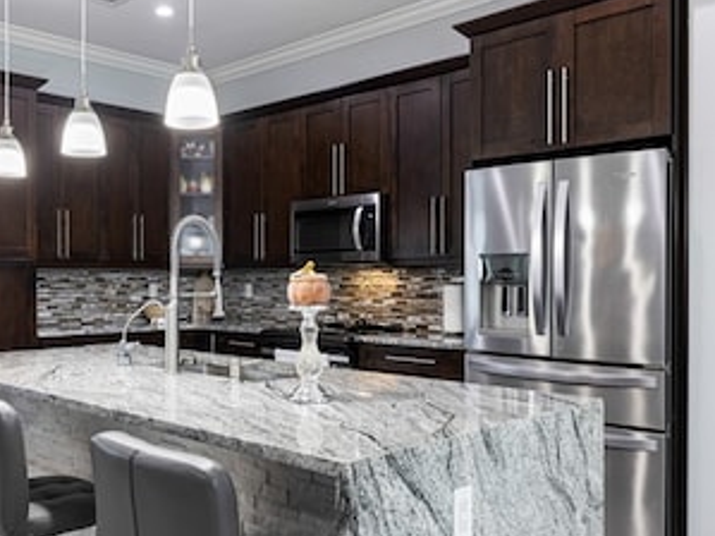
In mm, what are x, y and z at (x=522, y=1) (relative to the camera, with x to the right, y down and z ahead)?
(922, -1538, 4669)

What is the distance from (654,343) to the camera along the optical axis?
11.0 feet

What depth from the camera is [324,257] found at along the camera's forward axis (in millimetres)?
5150

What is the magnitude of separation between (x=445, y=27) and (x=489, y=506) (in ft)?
12.7

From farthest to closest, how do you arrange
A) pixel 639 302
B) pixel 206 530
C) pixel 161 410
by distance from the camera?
pixel 639 302 → pixel 161 410 → pixel 206 530

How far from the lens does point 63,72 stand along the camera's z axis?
17.9ft

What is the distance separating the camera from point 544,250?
3.59 meters

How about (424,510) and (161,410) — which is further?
(161,410)

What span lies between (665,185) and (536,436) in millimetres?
1718

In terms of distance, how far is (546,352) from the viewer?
3.58 metres

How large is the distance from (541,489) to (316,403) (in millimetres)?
598

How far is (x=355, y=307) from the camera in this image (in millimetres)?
5517

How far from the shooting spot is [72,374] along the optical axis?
2.58 meters

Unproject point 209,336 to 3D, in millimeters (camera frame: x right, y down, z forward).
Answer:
(-1125, 514, 5643)

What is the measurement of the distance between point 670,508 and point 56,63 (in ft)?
15.6

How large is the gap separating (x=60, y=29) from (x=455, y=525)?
15.6 feet

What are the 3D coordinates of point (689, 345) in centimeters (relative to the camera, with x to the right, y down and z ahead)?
(133, 32, 337)

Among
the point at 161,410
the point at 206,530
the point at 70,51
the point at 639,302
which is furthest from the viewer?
the point at 70,51

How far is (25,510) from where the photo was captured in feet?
6.46

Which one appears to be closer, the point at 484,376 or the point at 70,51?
the point at 484,376

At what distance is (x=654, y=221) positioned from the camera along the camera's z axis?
10.9ft

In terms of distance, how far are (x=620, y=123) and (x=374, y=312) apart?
2366 millimetres

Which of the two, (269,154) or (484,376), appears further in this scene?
(269,154)
